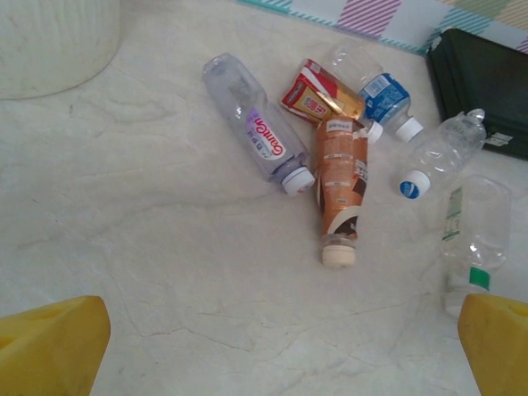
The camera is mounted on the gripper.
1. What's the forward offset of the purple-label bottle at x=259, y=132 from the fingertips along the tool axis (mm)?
282 mm
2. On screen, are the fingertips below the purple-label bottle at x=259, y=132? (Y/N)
Y
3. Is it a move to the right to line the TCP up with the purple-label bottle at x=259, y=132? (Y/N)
N
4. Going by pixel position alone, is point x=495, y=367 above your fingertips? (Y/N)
N
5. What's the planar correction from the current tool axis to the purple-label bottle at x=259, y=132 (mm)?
left 21 mm, down 40 mm
